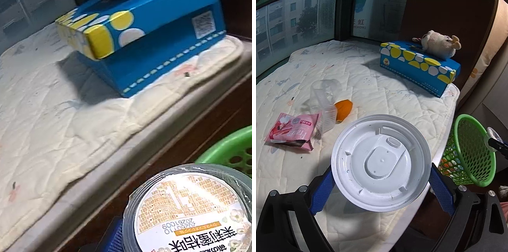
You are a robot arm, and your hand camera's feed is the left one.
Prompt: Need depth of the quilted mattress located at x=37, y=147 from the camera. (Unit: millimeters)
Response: It's roughly 290 mm from the lens.

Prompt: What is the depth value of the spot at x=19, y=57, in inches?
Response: The camera is 27.8 in from the spot at x=19, y=57.

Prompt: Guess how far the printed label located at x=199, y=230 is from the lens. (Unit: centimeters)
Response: That's 10.0 cm.

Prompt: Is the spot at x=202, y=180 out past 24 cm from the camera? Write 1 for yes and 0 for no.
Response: 0

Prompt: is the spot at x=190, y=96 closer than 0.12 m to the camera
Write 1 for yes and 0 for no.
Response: 0

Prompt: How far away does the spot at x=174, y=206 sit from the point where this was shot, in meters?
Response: Roughly 0.112 m.

